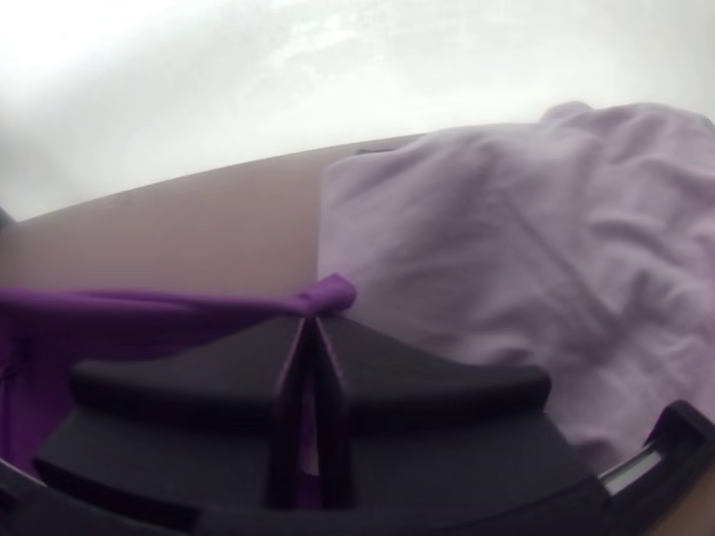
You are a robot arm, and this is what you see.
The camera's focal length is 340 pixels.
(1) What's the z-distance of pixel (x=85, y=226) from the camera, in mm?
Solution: 325 mm
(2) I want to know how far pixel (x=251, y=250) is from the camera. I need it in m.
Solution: 0.248 m
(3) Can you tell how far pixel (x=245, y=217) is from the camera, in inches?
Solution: 10.3 in
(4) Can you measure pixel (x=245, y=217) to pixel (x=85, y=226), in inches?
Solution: 10.1 in
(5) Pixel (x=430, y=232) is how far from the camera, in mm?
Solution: 134 mm
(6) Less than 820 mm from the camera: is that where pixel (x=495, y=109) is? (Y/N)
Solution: Y
